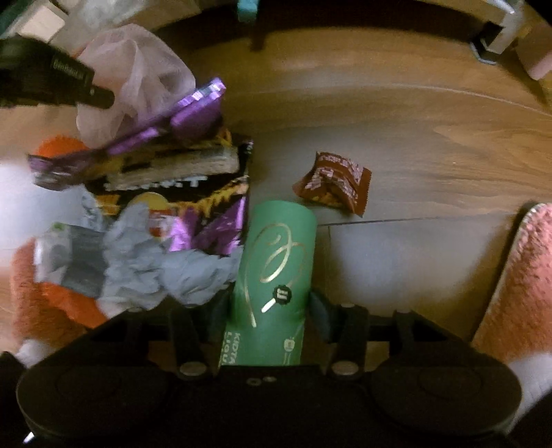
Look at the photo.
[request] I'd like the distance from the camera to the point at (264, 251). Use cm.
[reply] About 13.1 cm.
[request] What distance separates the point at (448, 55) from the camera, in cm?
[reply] About 19.3 cm.
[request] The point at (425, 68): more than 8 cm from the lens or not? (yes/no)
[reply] Yes.
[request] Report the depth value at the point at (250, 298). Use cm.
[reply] About 12.3 cm.
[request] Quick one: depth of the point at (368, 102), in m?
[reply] About 0.216 m.
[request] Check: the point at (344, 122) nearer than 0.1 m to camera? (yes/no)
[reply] No.
